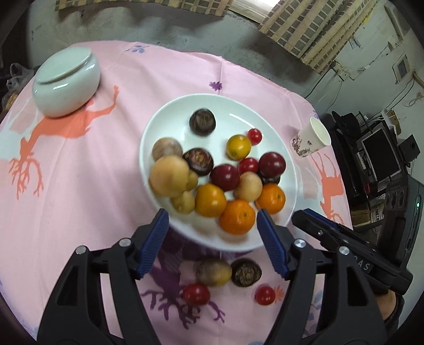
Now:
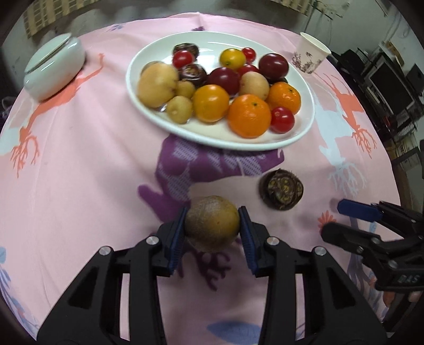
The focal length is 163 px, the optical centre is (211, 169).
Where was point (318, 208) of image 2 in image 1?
[273, 283]
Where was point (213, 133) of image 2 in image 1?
[206, 226]
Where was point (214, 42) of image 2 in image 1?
[228, 113]
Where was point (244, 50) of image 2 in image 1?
[252, 131]
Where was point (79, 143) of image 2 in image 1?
[87, 199]
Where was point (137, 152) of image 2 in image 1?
hidden
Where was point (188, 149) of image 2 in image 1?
hidden
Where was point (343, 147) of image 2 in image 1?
hidden
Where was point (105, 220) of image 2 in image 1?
hidden
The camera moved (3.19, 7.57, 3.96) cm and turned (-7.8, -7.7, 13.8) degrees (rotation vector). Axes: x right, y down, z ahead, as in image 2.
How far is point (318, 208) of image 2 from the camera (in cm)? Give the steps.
In image 1: (273, 283)
Lens distortion: too large to triangulate
Depth by eye: about 16.0 cm
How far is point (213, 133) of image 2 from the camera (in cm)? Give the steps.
In image 1: (206, 226)
Lens distortion: small
With the camera's turn undone = (206, 226) rotated by (7.8, 7.7, -13.8) degrees = (238, 200)
Shift in y = 200 - 133 = 67 px
Pixels from centre = 200 - 169 = 31 px
Depth = (focal length * move down - pixels from centre * move ahead) / shift = (163 * 7.57 - 31 * 3.96) / 67 = (1233.91 - 122.76) / 67 = 1111.15 / 67 = 16.6 cm
